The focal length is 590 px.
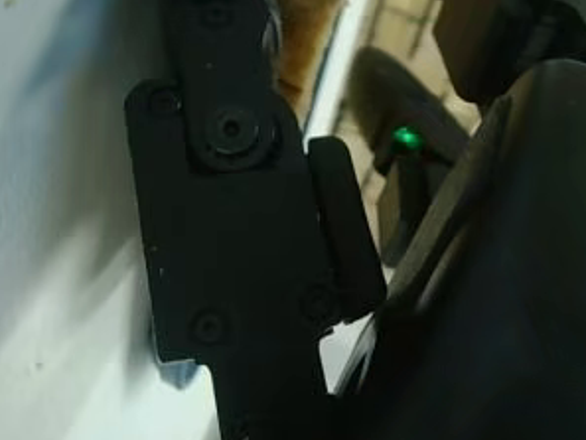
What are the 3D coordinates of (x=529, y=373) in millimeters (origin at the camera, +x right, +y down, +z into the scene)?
(22, 15, 55)

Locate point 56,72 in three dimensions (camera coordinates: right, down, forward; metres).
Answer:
(-0.036, -0.023, 0.096)

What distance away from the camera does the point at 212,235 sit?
0.080m

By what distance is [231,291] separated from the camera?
0.078 meters

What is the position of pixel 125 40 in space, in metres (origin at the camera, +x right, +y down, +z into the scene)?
(-0.031, -0.034, 0.114)

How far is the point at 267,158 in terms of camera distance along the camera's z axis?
0.082 meters

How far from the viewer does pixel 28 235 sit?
0.357 feet

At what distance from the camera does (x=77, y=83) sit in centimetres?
10.4

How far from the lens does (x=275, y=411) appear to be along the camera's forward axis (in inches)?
2.95

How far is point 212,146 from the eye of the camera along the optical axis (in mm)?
80

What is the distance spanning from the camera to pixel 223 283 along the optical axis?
0.258 ft

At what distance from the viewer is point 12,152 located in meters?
0.094
